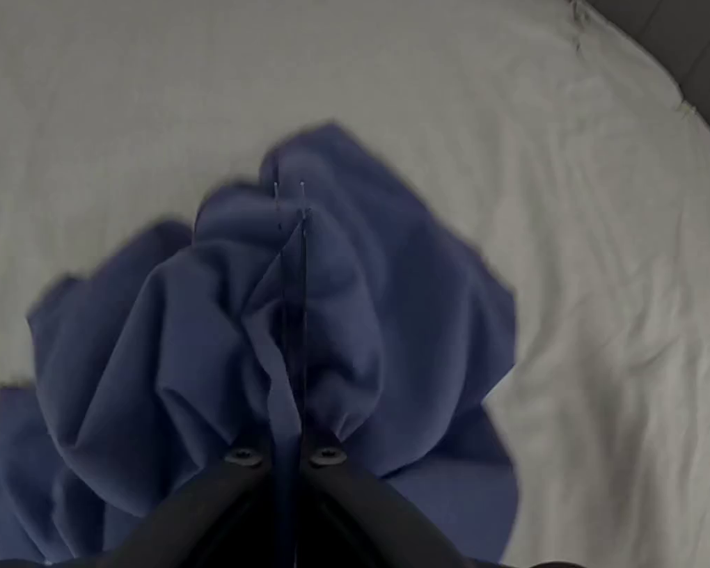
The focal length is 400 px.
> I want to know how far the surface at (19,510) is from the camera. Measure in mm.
about 109 millimeters
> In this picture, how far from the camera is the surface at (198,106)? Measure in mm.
about 264 millimeters
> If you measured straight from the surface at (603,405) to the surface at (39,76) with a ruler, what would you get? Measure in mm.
about 531 millimeters
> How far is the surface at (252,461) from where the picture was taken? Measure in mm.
about 85 millimeters
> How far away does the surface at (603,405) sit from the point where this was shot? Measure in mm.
about 239 millimeters
